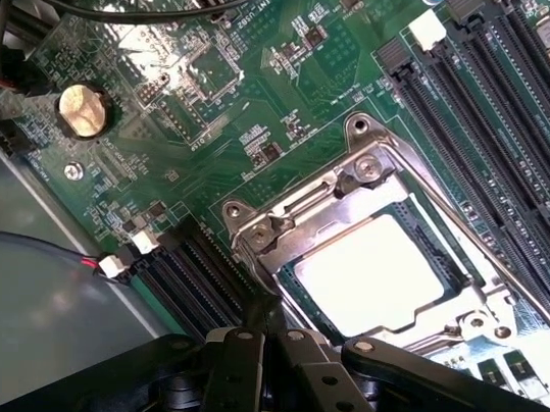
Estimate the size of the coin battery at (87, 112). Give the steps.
Physical size ≈ 2.1 cm
Edge pixels: (69, 87), (102, 132)
Apparent size = sqrt((102 - 69)^2 + (132 - 87)^2) = 56 px
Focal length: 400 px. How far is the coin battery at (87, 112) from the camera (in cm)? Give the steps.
Distance from the camera = focal length * physical size / apparent size = 400 * 2.1 / 56 = 15.0 cm
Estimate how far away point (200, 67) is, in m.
0.143
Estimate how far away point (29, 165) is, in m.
0.175
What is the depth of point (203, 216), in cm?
16.4
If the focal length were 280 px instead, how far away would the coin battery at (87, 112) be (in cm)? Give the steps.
Distance from the camera = focal length * physical size / apparent size = 280 * 2.1 / 56 = 10.5 cm
